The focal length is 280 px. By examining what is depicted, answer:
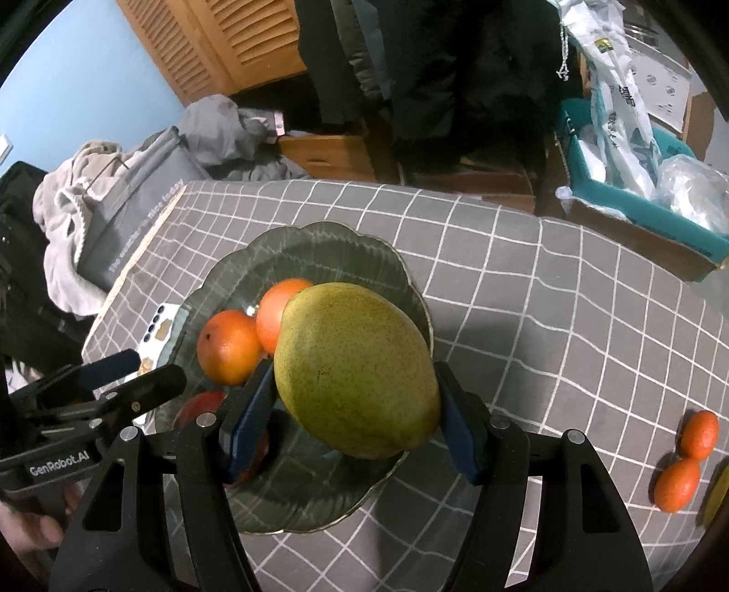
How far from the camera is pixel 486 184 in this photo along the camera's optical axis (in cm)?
54.6

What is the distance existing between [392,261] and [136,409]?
0.177 m

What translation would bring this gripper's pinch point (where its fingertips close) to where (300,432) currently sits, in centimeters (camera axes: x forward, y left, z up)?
(6.6, 4.1, -6.9)

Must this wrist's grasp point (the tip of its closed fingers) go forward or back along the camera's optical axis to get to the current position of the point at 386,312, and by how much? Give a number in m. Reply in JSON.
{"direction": "back", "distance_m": 0.035}

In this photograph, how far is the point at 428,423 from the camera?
3.39 inches

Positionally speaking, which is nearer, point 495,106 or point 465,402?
point 465,402

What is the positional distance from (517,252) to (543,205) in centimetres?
36.0

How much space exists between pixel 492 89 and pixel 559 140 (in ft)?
0.469

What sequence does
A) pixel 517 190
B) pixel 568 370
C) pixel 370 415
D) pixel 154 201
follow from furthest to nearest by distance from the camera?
pixel 517 190
pixel 154 201
pixel 568 370
pixel 370 415

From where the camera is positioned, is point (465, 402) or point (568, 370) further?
point (568, 370)

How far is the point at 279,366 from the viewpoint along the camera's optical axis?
92mm

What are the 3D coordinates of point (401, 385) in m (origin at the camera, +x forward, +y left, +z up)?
(0.082, -0.015, -0.028)

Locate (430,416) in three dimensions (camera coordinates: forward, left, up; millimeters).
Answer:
(87, -26, -41)

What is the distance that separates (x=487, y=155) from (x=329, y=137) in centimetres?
42.5

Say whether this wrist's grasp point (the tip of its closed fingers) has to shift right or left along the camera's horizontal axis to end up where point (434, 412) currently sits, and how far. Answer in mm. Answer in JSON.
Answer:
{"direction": "right", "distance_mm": 27}

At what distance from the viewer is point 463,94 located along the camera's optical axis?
386 mm

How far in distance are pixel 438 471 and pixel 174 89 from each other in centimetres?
129.2

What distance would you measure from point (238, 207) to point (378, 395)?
352 millimetres

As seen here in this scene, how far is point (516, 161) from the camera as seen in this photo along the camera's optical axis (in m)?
0.558

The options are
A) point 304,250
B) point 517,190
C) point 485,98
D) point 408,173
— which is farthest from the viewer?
point 408,173

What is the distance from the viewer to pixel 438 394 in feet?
0.300

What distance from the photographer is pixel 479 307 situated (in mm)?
187

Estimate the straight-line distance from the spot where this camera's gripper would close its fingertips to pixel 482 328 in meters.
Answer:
0.100

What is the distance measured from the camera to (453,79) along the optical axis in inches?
12.90

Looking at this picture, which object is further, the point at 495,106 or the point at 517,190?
the point at 517,190

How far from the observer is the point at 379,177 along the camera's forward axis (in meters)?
0.734

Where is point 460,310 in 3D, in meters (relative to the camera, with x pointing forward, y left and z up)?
(0.193, -0.078, -0.011)
